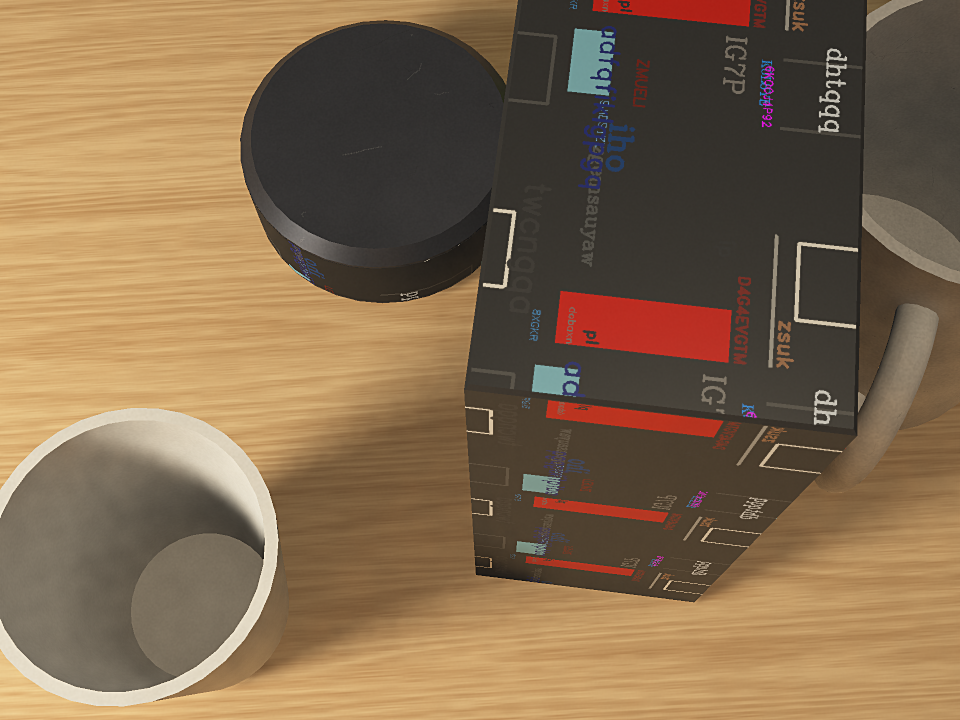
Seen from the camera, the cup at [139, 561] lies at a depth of 14 inches.
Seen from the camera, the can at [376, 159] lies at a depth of 14 inches.
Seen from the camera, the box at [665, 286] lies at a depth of 8 inches.
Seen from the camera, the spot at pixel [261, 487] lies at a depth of 11 inches.
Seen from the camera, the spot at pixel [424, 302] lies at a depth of 15 inches.
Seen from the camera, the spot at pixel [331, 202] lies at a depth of 14 inches.
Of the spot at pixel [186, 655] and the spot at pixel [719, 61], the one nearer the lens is the spot at pixel [719, 61].
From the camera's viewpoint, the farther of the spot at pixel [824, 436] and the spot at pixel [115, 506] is the spot at pixel [115, 506].
